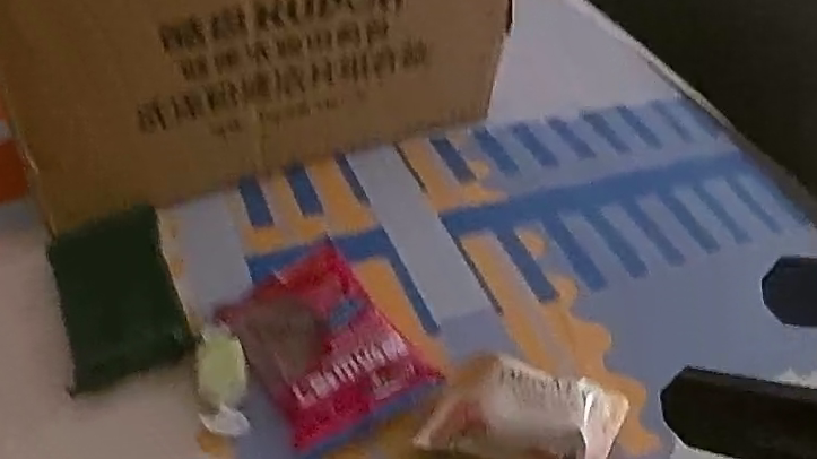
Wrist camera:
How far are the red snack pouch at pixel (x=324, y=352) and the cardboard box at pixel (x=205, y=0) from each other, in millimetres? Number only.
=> 139
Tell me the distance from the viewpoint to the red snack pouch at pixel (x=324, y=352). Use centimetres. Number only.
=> 24.1
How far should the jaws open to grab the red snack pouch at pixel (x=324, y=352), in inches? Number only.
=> 1.9
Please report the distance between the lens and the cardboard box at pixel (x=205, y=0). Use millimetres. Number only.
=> 238
